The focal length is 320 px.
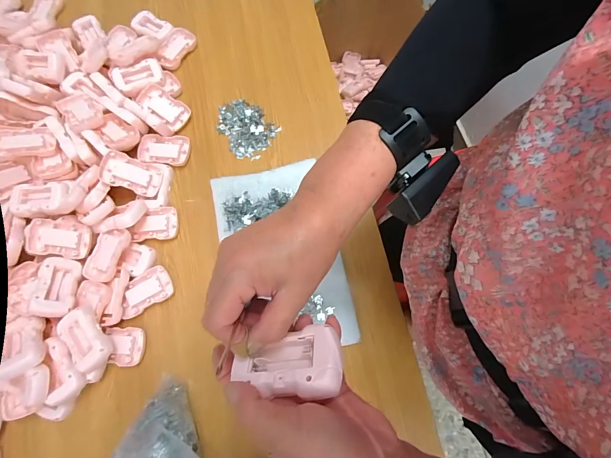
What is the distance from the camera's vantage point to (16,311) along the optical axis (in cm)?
46.2

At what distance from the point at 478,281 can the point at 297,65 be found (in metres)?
0.651

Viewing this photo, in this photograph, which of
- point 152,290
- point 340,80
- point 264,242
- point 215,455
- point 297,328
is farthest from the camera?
point 340,80

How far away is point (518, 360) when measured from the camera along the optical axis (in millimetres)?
231

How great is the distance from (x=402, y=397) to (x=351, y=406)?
254 millimetres

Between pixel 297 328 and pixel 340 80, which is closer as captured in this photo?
pixel 297 328

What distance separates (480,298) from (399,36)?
53.45 inches

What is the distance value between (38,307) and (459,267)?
1.756 ft

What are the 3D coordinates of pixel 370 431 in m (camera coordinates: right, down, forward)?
(0.043, 0.134, 0.213)

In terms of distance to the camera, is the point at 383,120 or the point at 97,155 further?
the point at 97,155

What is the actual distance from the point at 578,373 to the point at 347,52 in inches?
57.49

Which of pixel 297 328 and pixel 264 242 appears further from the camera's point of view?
pixel 297 328

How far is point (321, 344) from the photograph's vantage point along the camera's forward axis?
0.241 metres

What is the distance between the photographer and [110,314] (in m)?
0.497

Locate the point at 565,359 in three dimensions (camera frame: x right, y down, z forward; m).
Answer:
(0.159, 0.080, 0.197)

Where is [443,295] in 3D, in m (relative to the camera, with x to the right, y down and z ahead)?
(0.136, 0.065, 0.317)

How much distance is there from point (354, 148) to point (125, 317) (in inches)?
17.84

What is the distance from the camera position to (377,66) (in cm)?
142.9

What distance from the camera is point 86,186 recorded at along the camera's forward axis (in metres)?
0.511

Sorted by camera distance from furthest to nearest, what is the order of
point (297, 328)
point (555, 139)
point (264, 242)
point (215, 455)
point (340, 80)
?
point (340, 80), point (215, 455), point (297, 328), point (264, 242), point (555, 139)

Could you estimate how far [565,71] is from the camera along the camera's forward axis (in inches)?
5.96

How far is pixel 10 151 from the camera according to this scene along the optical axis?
0.520 meters

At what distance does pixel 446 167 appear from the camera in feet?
0.915
